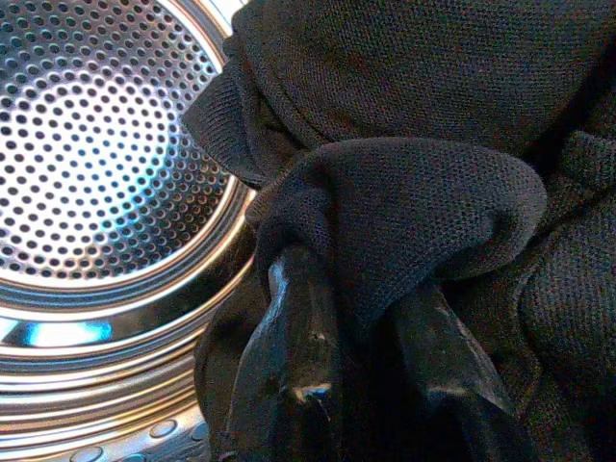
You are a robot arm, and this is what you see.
Prompt: Is the distance from the camera to the surface at <329, 66> smaller than the distance from the camera to the surface at <601, 355>?
(A) No
(B) Yes
Response: A

Prompt: From the camera's point of view, how much farther is the surface at <49, 145> than the surface at <562, 305>?
(A) 25 in
(B) 96 in
(C) 13 in
(D) 49 in
Response: C

Prompt: At what distance from the camera does the surface at <295, 245> appear?
(A) 5 in
(B) 3 in
Response: B

Prompt: The surface at <512, 373> is how far from the camera?
(A) 3 in
(B) 5 in
(C) 9 in
Response: A

Prompt: Straight-line distance, the surface at <49, 145> to the surface at <583, 309>?
(A) 29 in
(B) 18 in
Response: B

